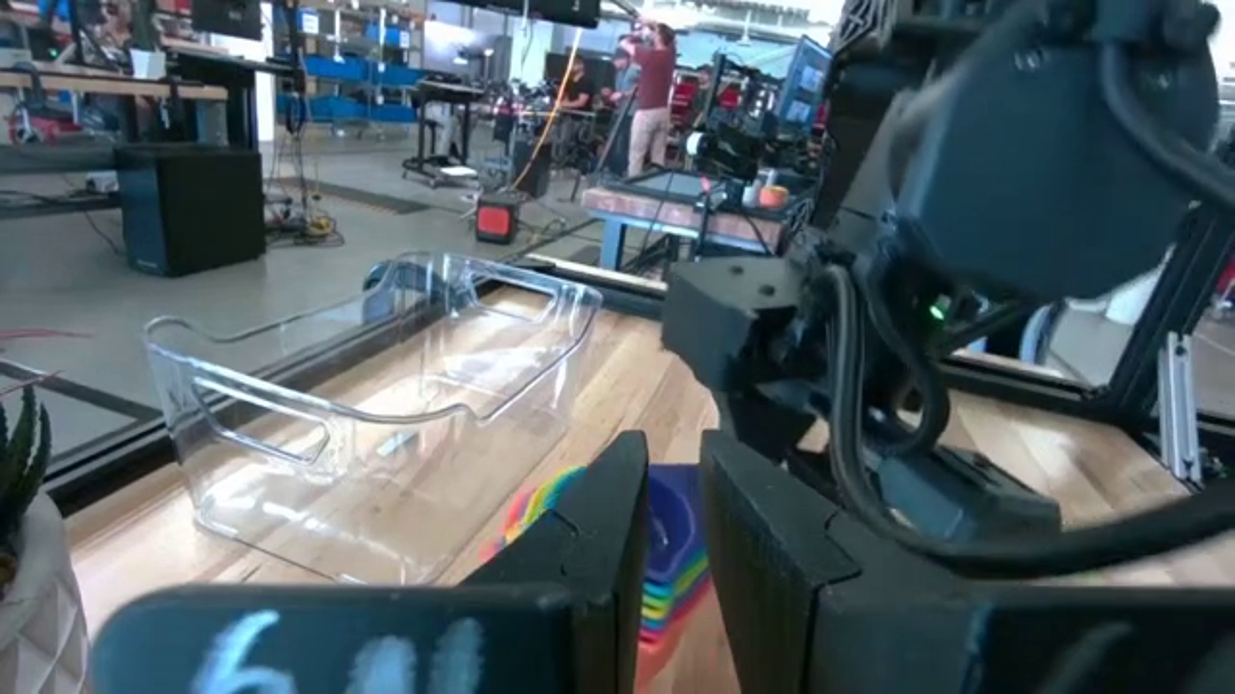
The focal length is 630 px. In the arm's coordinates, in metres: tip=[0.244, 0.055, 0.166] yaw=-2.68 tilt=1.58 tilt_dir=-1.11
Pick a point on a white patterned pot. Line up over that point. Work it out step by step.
White patterned pot: pixel (45, 642)
Spot straight below the gripper: below the image
Gap right in the image ≈ -0.129 m
Gap up in the image ≈ 0.012 m
Image right, in the arm's axes = (cos(yaw), sin(yaw)) = (cos(-2.68), sin(-2.68)) = (-0.895, -0.445)
Image up, in the arm's axes = (-sin(yaw), cos(yaw)) = (0.445, -0.895)
Move = gap right · image right + gap up · image up = -0.129 · (-0.895, -0.445) + 0.012 · (0.445, -0.895) = (0.121, 0.047) m
Goal = tip + move = (0.244, 0.055) + (0.121, 0.047) = (0.365, 0.102) m
Length of the move = √(0.121² + 0.047²) = 0.130 m
Lined up before the move (within 0.02 m)? 0.130 ≥ 0.02, so no
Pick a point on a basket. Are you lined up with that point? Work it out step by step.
Basket: pixel (357, 450)
Spot straight below the gripper: below the image
Gap right in the image ≈ -0.116 m
Gap up in the image ≈ 0.151 m
Image right, in the arm's axes = (cos(yaw), sin(yaw)) = (cos(-2.68), sin(-2.68)) = (-0.895, -0.445)
Image up, in the arm's axes = (-sin(yaw), cos(yaw)) = (0.445, -0.895)
Move = gap right · image right + gap up · image up = -0.116 · (-0.895, -0.445) + 0.151 · (0.445, -0.895) = (0.171, -0.084) m
Goal = tip + move = (0.244, 0.055) + (0.171, -0.084) = (0.415, -0.029) m
Length of the move = √(0.171² + (-0.084)²) = 0.191 m
Lined up (within 0.02 m)? 0.191 ≥ 0.02, so no
